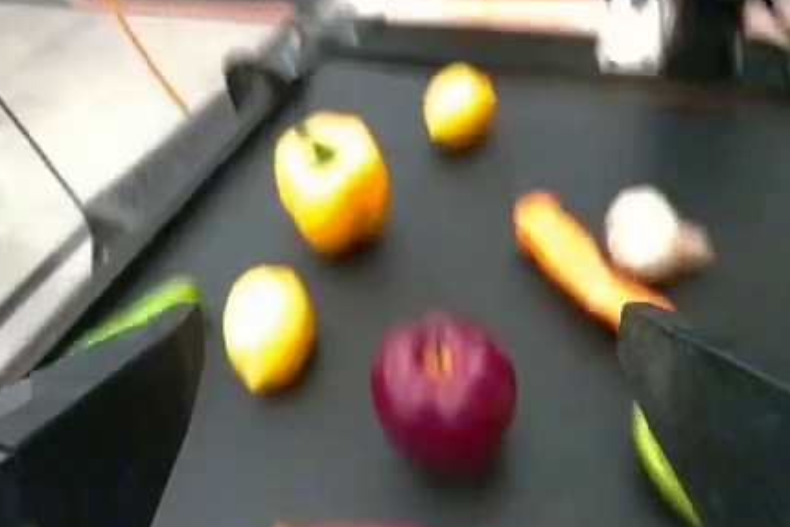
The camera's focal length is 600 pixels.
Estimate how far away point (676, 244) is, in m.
0.366
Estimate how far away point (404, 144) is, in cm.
52.5
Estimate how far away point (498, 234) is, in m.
0.431
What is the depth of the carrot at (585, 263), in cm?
36.8
